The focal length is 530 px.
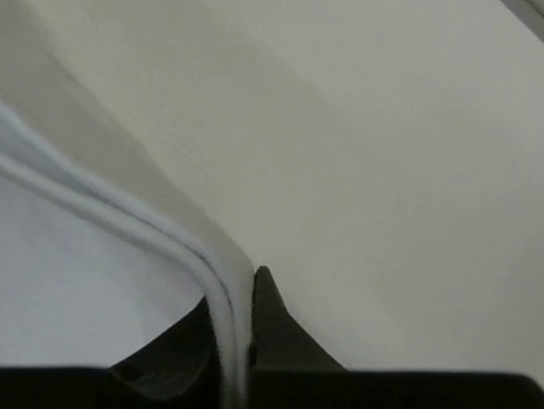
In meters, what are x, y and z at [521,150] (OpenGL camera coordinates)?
(0.180, 0.039, -0.378)

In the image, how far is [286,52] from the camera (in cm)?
34.6

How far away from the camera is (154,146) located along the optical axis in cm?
32.2

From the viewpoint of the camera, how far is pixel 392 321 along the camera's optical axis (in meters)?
0.345

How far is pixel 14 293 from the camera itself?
29.8 cm

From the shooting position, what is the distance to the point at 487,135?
37.3 cm

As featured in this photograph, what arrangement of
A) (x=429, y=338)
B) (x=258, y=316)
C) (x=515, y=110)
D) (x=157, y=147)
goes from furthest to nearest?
(x=515, y=110) → (x=429, y=338) → (x=157, y=147) → (x=258, y=316)

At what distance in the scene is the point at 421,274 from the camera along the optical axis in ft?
1.155

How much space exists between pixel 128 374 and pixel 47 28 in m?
0.298

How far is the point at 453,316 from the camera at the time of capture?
1.163 feet

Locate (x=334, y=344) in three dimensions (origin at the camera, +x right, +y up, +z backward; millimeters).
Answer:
(40, -90, -335)

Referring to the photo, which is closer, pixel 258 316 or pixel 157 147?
pixel 258 316

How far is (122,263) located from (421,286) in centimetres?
19.5

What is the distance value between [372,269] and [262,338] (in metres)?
0.263

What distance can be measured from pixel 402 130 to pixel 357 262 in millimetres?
96

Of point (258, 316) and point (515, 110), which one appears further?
point (515, 110)

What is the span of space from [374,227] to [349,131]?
6.6 centimetres

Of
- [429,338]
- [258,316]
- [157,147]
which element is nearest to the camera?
[258,316]

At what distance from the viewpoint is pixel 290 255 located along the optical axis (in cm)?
33.4

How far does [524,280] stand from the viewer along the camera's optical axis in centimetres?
36.9

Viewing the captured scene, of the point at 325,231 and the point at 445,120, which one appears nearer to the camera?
the point at 325,231

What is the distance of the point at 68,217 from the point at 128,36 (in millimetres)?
117

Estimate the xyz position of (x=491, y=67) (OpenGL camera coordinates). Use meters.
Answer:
(0.158, 0.099, -0.379)
